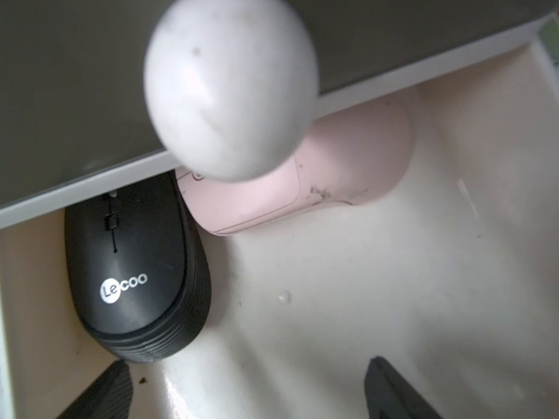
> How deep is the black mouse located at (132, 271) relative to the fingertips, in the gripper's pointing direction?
1.9 inches
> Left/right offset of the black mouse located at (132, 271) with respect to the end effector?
2.1 inches left
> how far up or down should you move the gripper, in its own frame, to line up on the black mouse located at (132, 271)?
0.3 inches up
